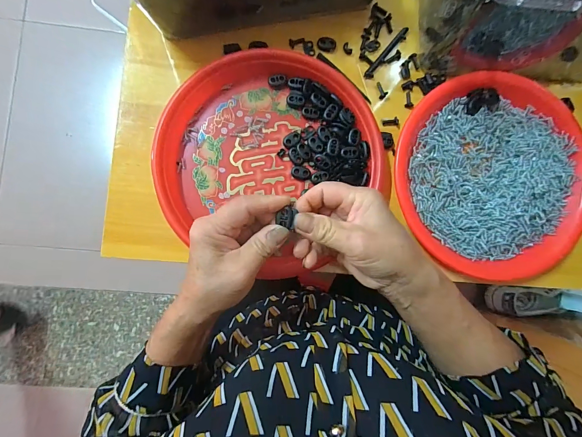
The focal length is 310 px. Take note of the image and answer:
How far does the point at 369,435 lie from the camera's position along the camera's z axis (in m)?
0.197

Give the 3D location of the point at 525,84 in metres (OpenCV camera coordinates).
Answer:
(0.269, -0.154, 0.348)

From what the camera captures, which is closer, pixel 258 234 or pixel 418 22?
pixel 258 234

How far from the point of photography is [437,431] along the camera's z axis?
0.188 meters

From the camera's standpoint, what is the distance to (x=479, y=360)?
0.900ft

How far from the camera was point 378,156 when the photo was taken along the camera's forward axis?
13.00 inches

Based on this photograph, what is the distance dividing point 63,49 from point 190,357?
38.24 inches

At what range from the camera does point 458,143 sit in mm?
353

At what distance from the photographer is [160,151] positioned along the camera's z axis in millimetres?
313

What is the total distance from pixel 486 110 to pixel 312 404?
359 mm

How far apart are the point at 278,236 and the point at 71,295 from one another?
2.715ft

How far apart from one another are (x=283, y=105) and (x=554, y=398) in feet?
1.254

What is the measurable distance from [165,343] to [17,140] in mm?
926

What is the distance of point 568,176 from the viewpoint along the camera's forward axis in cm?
35.2

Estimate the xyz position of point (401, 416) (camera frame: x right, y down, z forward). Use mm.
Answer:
(71, 127, 199)

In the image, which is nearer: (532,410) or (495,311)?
(532,410)

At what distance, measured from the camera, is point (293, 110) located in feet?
1.133

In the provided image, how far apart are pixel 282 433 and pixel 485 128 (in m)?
0.370

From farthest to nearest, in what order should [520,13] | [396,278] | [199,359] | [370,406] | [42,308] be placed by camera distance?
[42,308] > [520,13] > [199,359] > [396,278] > [370,406]

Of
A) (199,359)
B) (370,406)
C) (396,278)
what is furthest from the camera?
(199,359)

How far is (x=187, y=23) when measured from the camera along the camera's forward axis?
1.070 feet

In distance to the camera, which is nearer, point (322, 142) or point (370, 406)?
point (370, 406)

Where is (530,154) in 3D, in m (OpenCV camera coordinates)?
(0.271, -0.073, 0.347)
